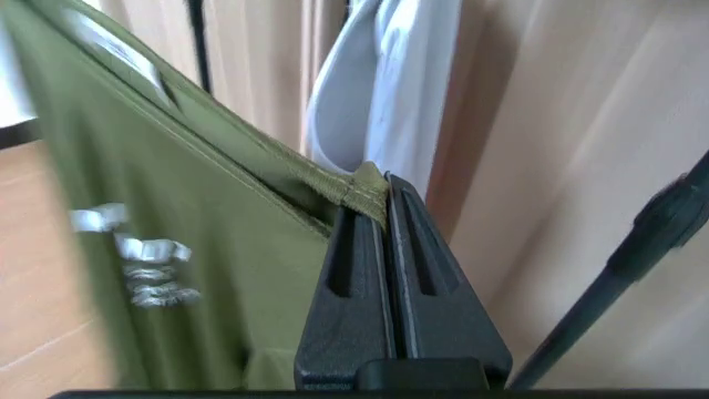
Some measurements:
the point at (281, 88) depth: 70.8 centimeters.
nearer of the point at (657, 183) and the point at (511, 153): The point at (657, 183).
the point at (20, 265) depth (from camera): 109.1 centimeters.
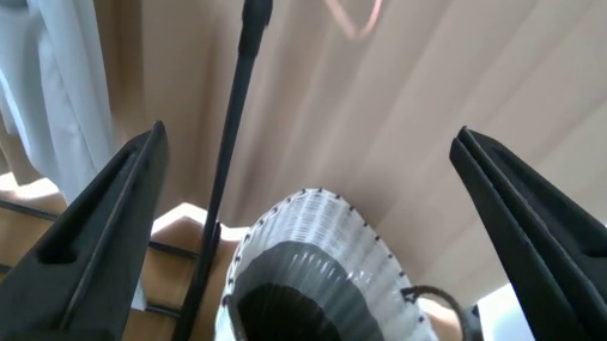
the point at (305, 282) depth: 91.4 centimeters.
nearer of the point at (159, 30) and the point at (358, 316): The point at (159, 30).
the point at (345, 336) depth (from camera): 86.4 centimeters.
